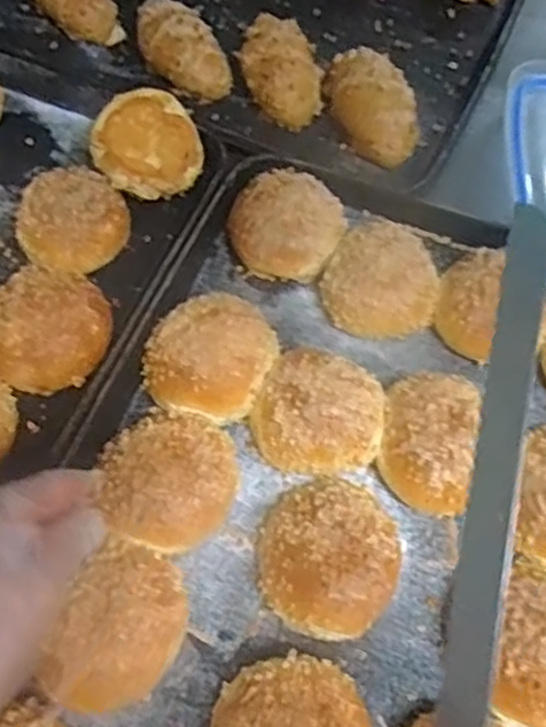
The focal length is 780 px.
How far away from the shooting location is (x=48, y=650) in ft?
1.455

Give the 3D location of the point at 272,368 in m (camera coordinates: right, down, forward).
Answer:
(-0.001, 0.004, 0.557)

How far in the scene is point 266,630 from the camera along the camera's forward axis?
500mm

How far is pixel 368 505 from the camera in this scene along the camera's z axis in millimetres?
501

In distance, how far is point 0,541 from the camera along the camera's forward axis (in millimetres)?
346

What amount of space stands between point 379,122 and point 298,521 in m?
0.371

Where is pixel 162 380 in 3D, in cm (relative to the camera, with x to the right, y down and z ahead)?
(-7.7, 1.2, 54.2)

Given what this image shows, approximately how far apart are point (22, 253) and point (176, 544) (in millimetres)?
285

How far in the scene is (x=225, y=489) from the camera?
50.6 centimetres

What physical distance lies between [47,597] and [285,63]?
20.47 inches

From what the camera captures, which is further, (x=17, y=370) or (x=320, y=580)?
(x=17, y=370)

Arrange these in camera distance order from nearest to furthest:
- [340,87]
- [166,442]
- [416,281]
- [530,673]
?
[530,673] → [166,442] → [416,281] → [340,87]

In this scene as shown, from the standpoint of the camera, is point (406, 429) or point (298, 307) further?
point (298, 307)

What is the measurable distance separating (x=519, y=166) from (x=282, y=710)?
18.08 inches

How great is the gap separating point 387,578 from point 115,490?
17.8 cm

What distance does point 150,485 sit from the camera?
489 mm

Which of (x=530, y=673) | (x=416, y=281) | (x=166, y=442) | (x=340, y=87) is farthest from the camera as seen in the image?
(x=340, y=87)

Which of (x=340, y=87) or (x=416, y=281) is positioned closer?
(x=416, y=281)

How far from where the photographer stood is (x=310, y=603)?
47.3 centimetres

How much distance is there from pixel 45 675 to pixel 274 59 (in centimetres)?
53.3

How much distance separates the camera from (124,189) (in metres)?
0.634

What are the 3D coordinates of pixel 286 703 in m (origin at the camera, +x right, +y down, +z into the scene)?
(0.007, 0.189, 0.434)

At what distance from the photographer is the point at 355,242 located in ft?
1.970
